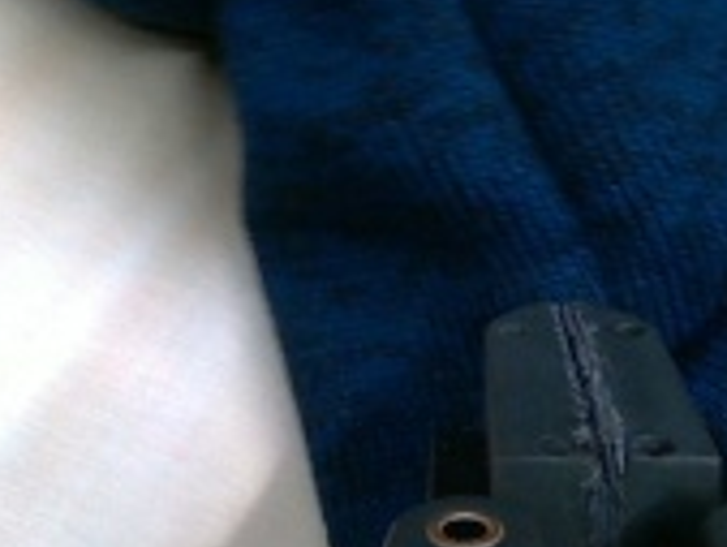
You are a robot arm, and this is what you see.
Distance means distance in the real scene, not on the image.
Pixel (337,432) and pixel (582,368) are 0.028 m apart.
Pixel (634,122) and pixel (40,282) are 0.082 m apart.
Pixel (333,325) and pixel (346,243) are 0.011 m apart.
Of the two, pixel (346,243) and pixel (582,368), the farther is pixel (346,243).
